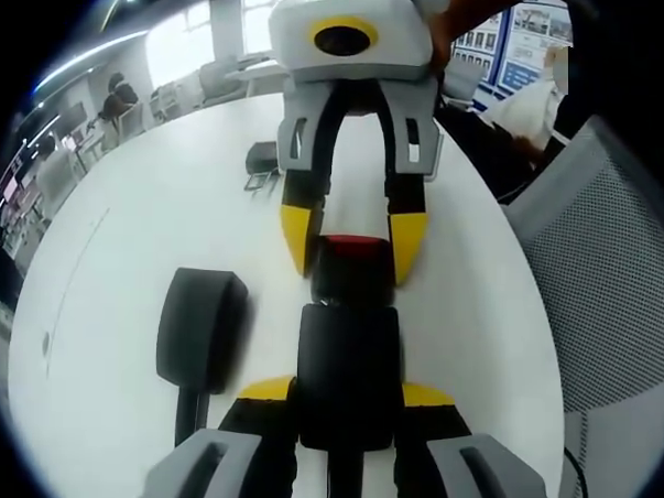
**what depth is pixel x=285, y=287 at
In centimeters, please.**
15.5 centimeters

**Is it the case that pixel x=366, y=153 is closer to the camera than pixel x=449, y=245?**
no

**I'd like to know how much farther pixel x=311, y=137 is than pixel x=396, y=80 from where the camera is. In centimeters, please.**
2.6 centimeters

